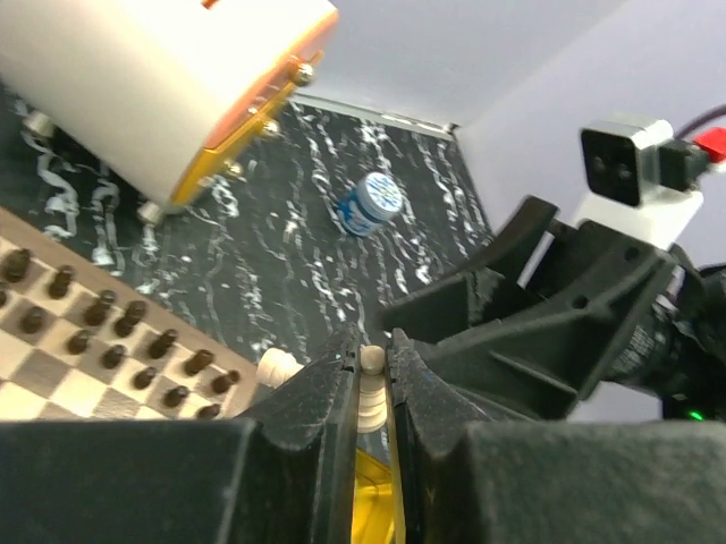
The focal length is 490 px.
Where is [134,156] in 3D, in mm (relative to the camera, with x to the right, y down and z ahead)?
(-183, -92, 399)

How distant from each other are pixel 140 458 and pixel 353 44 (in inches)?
29.79

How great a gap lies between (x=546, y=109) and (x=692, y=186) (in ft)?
2.339

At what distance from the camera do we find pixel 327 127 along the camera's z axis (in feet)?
2.480

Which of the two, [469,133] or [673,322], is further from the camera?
[469,133]

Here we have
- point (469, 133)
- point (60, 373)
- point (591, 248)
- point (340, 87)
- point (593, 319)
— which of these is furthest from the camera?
point (469, 133)

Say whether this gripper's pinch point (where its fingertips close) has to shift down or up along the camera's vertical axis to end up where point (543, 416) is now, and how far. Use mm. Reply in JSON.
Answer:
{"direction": "down", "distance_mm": 51}

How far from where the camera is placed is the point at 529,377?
22.9cm

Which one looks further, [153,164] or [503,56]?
[503,56]

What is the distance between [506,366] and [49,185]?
0.451 meters

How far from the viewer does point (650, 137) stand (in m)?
0.234

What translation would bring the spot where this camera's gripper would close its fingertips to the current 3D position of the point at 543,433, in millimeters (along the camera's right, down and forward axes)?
(10, -8, -117)

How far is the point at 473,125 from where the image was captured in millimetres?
999

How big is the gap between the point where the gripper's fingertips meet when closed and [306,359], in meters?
0.424

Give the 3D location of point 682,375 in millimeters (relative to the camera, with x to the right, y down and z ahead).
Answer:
(189, 61, 280)

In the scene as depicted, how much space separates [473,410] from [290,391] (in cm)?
3.4

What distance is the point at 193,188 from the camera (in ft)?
1.362

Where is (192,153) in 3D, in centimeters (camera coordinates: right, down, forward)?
(-12.9, -9.0, 37.6)

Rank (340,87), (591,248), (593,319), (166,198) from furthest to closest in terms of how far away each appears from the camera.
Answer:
(340,87) > (166,198) > (591,248) > (593,319)

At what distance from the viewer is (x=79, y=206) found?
18.69 inches

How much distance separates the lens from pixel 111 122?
1.255ft

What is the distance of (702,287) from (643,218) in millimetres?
57

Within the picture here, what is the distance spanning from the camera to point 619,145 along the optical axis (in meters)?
0.242

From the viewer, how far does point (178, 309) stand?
1.616 ft

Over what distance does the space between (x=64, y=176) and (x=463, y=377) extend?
0.444 m

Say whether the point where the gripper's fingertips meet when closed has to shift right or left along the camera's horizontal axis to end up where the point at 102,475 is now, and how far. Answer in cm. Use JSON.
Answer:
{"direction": "left", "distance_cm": 1.9}
